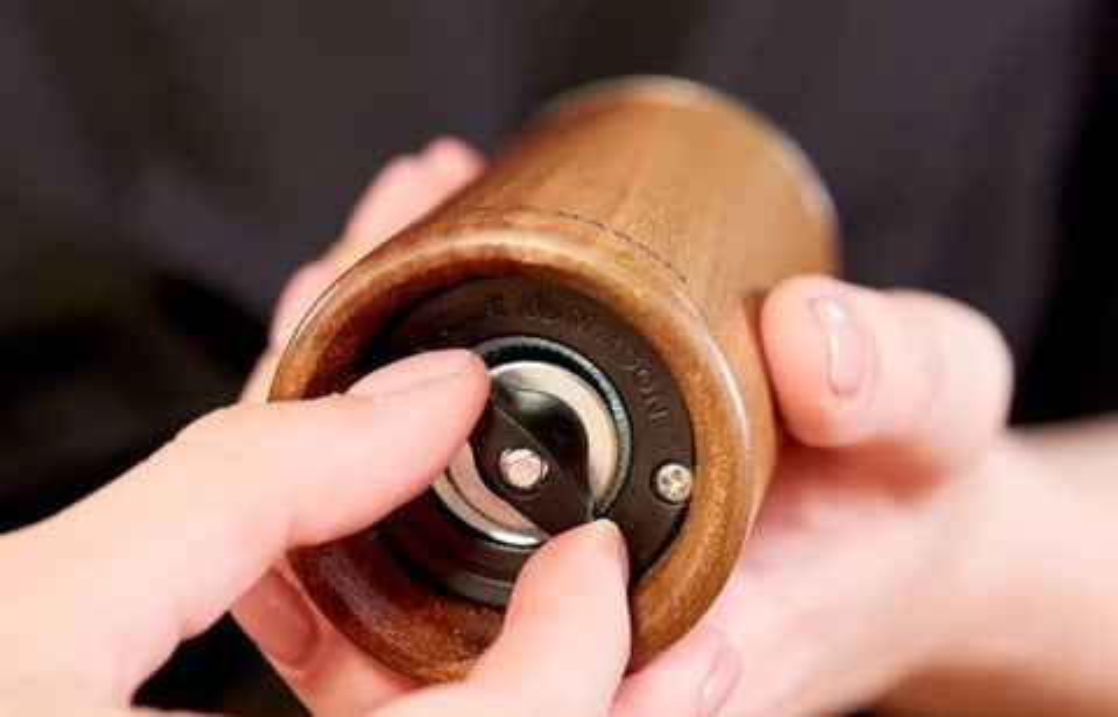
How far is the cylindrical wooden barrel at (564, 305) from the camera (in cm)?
31.5
